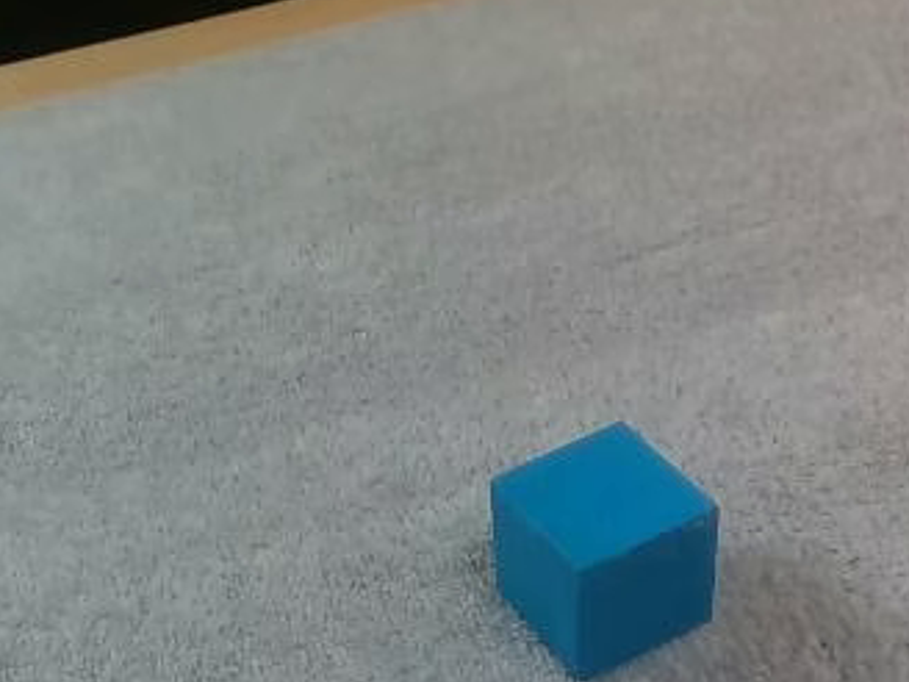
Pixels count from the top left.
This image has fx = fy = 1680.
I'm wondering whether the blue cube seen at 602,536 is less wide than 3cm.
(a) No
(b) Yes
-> (a) No
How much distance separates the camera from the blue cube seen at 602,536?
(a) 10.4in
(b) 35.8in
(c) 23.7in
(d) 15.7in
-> (d) 15.7in
